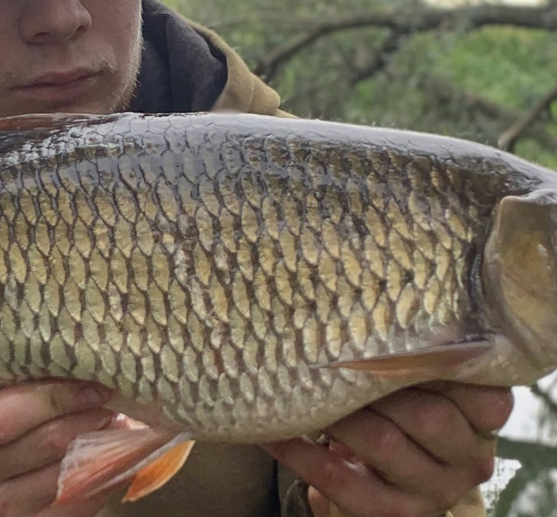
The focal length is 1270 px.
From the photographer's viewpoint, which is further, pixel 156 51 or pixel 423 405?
pixel 156 51

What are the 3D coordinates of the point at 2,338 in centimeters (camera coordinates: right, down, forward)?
(-24, 7, 108)

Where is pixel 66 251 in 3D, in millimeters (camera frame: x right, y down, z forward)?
(-182, -6, 1083)

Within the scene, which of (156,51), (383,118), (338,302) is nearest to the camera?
(338,302)

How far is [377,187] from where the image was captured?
3.61 ft

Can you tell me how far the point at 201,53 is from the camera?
160 centimetres

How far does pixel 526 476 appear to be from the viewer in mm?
5854

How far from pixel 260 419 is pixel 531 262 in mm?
263

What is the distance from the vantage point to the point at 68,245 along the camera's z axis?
108 cm

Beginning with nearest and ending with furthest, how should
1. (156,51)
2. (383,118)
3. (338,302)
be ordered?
(338,302) < (156,51) < (383,118)

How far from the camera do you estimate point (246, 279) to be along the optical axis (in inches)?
42.5

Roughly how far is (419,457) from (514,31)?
248 inches

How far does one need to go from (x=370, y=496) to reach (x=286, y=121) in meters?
0.34

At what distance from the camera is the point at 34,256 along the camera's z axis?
3.55 ft

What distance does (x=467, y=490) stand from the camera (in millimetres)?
1148

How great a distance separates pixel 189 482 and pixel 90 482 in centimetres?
36

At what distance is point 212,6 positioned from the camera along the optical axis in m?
6.35

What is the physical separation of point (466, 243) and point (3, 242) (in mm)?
396

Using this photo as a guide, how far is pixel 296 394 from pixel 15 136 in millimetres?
349

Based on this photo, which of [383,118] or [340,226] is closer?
[340,226]

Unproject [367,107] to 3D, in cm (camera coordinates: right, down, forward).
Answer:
(43, -74, 633)

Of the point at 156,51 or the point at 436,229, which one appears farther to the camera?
the point at 156,51

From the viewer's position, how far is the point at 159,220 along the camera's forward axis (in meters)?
1.09
